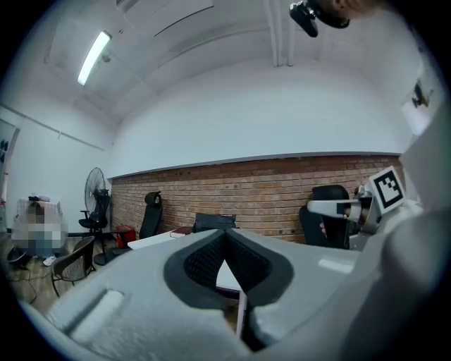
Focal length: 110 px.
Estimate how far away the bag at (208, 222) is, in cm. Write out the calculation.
Actual span ≈ 28.3 cm
Opposite edges: (194, 222), (234, 222)
Span in the image = 234 - 194 = 40 px
Depth = focal length · actual span / span in the image = 110 · 28.3 / 40 = 77.8 cm
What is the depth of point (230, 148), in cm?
90.7
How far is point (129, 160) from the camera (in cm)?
142.0
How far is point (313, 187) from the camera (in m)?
0.773
